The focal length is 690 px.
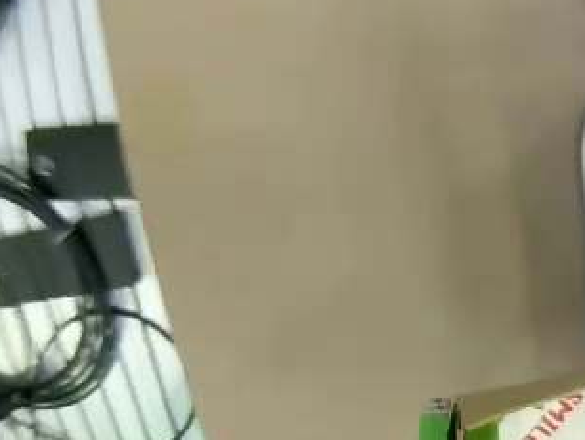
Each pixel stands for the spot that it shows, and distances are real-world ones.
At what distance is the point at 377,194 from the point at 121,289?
0.941 ft

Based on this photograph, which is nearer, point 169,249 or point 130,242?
point 169,249

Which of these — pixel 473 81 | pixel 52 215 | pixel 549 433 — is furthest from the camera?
pixel 52 215

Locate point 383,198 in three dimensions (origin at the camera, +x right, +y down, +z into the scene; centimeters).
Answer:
(4.7, -1.2, 36.0)

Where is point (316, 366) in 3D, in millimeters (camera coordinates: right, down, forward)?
(13, 83, 391)

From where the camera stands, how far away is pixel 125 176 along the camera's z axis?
0.53 metres

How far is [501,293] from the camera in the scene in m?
0.36

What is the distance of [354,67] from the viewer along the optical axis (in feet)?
1.14

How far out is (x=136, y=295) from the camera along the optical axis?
1.855 feet

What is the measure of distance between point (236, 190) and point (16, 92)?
290mm

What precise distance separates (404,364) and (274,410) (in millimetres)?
85

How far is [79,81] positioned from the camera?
54.1 cm

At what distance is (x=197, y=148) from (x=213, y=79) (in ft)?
0.13

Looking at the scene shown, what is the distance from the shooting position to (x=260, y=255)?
383 mm

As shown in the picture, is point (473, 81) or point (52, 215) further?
point (52, 215)

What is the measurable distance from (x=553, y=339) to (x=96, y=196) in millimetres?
361

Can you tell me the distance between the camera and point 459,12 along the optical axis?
32.9cm

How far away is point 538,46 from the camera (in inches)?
12.77

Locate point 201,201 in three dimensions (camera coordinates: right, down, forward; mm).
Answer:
(-51, -10, 384)

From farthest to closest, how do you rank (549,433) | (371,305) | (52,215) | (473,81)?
(52,215), (371,305), (473,81), (549,433)

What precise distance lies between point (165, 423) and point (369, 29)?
0.41m

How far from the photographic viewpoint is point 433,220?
357mm
